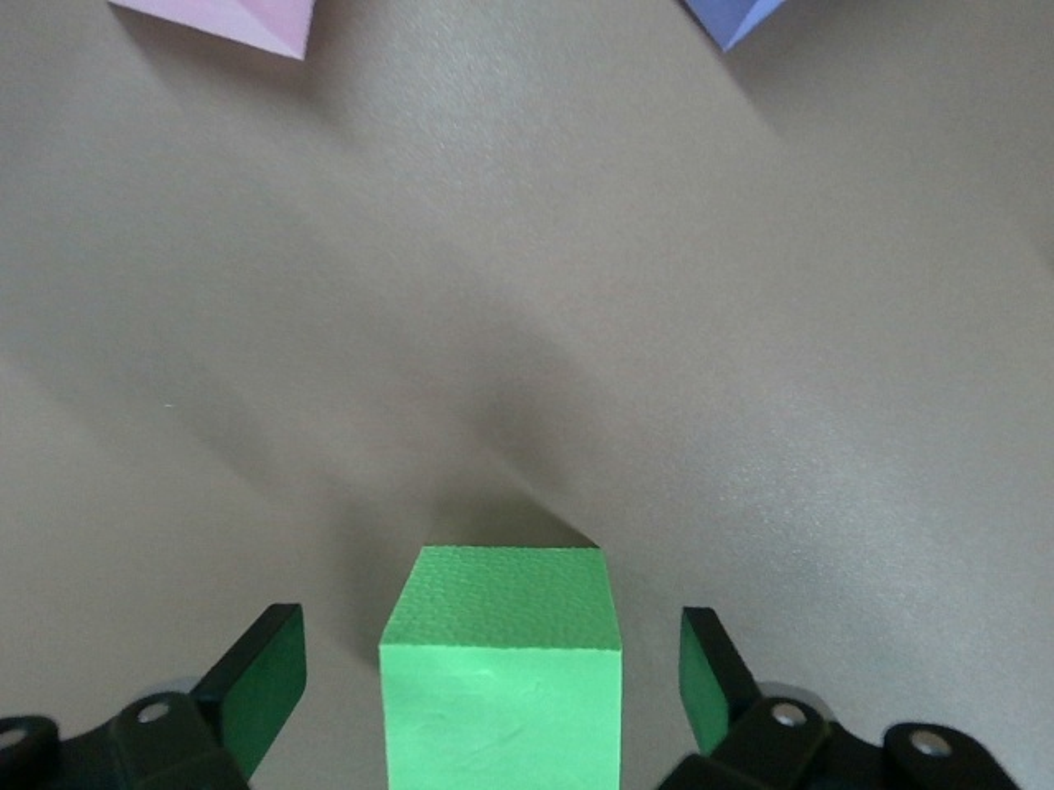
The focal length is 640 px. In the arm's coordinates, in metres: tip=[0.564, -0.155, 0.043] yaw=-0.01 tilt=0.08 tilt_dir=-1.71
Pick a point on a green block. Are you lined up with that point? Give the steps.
Green block: at (503, 669)
Spot straight below the gripper: (492, 643)
Gap right in the picture ≈ 0.004 m
Gap up in the picture ≈ -0.003 m
Picture right, in the arm's axes = (cos(yaw), sin(yaw)) = (cos(-0.01), sin(-0.01)) = (1.000, -0.010)
Picture up, in the arm's axes = (-sin(yaw), cos(yaw)) = (0.010, 1.000)
Move = gap right × picture right + gap up × picture up = 0.004 × (1.000, -0.010) + (-0.003) × (0.010, 1.000) = (0.004, -0.003) m
Goal = tip + move = (0.564, -0.155) + (0.004, -0.003) = (0.568, -0.158) m
Distance to move = √(0.004² + (-0.003)²) = 0.005 m
Lined up (within 0.02 m)? 0.005 < 0.02, so yes
